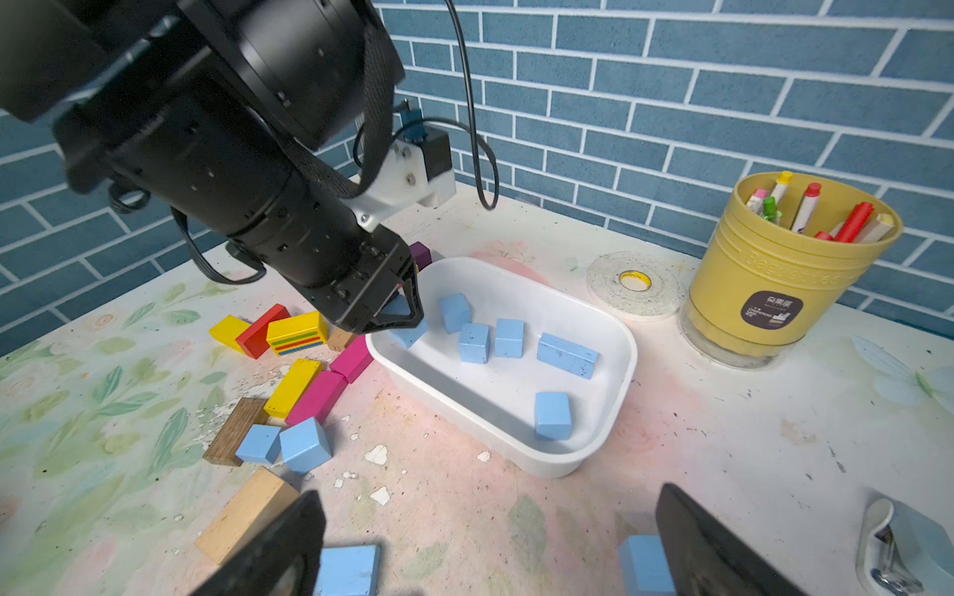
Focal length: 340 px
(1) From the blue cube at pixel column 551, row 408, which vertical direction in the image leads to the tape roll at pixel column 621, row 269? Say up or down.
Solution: up
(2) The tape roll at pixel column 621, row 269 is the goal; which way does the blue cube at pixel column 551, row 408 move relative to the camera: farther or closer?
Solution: farther
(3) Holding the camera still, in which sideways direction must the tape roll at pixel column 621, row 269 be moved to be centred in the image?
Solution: left
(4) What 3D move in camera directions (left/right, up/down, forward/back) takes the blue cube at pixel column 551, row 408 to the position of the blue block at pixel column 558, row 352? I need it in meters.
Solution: right: 0.017 meters, then up: 0.042 meters, then forward: 0.050 meters
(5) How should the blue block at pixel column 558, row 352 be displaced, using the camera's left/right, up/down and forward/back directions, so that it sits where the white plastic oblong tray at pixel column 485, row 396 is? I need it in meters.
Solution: left: 0.078 meters, then down: 0.042 meters, then back: 0.003 meters
